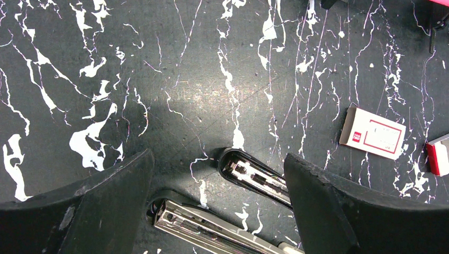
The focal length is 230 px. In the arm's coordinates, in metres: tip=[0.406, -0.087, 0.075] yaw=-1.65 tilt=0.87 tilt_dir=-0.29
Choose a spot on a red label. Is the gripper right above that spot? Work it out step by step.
Red label: at (356, 138)
Spot straight below the gripper: (201, 146)
Error right in the picture ≈ 0.155 m
Error up in the picture ≈ 0.005 m
Picture right, in the arm's axes = (cos(yaw), sin(yaw)) = (cos(-1.65), sin(-1.65)) = (-0.079, -0.997)
Picture up, in the arm's axes = (-sin(yaw), cos(yaw)) = (0.997, -0.079)
Move = error right · picture right + error up · picture up = 0.155 · (-0.079, -0.997) + 0.005 · (0.997, -0.079) = (-0.007, -0.155) m
New position = tip + move = (0.406, -0.087) + (-0.007, -0.155) = (0.399, -0.242) m
Distance to move = √((-0.007)² + (-0.155)²) = 0.155 m
Lined up (within 0.02 m)? 0.155 ≥ 0.02, so no
